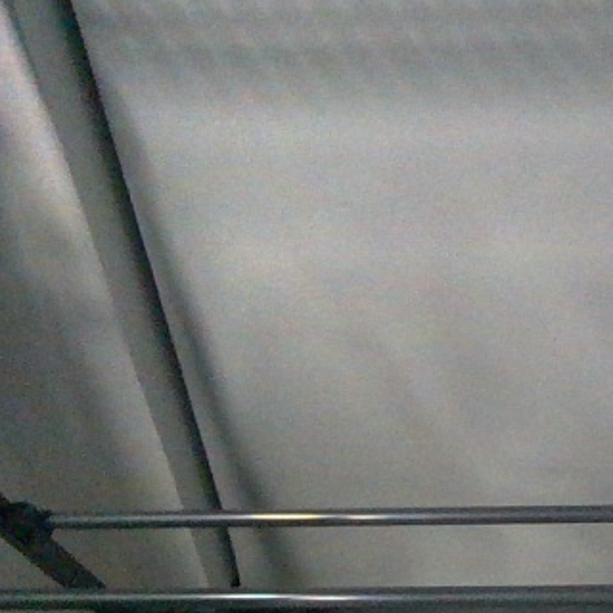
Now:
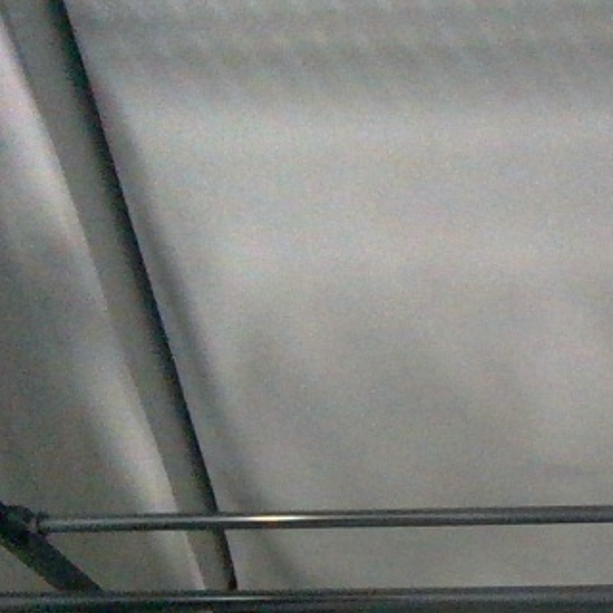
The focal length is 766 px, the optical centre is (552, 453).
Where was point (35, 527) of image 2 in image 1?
[40, 524]
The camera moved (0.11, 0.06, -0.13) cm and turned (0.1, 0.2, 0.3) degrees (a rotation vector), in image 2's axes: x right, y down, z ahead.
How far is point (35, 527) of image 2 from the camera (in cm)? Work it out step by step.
Same point in image 1: (40, 524)
Lens distortion: too large to triangulate
Estimated depth ≈ 123.8 cm
